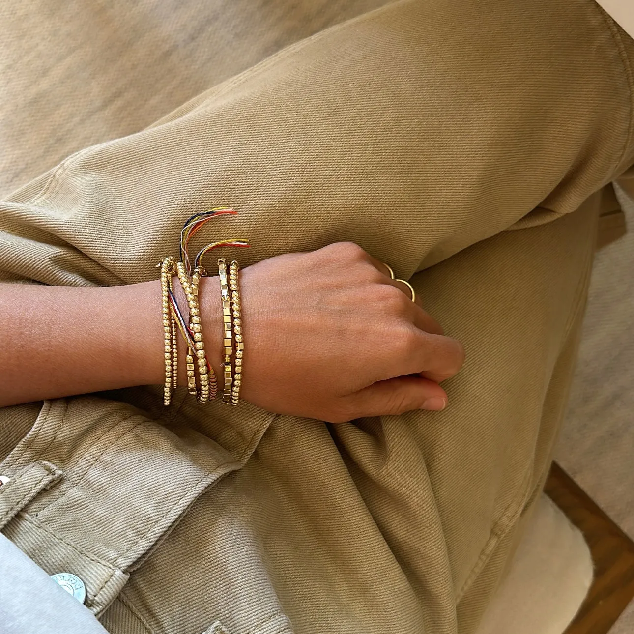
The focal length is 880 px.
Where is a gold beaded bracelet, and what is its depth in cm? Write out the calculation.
Pixel: (168, 330)
Opposite edges: (167, 257), (168, 404)
Apparent size = √((168 - 167)² + (404 - 257)²) = 147 px
Real size ≈ 6.2 cm
Distance = focal length × real size / apparent size = 880 × 6.2 / 147 = 37.1 cm
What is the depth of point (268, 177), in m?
0.39
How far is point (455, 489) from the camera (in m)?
0.40
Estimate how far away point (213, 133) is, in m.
0.40
